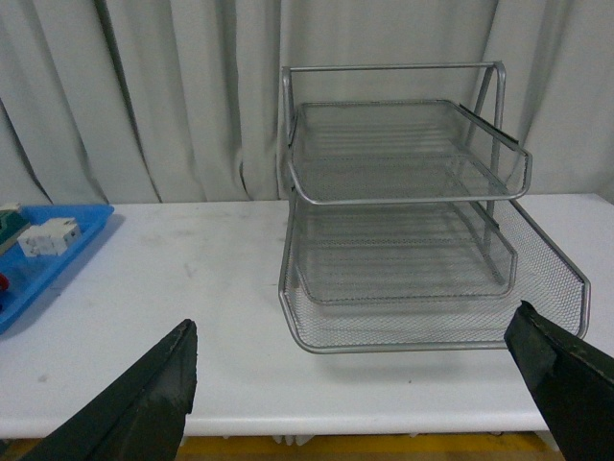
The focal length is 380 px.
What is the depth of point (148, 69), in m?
0.606
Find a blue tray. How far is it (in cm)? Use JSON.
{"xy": [35, 282], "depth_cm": 50.1}
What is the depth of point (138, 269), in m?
0.577
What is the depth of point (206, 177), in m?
0.706
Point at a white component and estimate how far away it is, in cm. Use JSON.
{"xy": [52, 237], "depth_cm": 57.8}
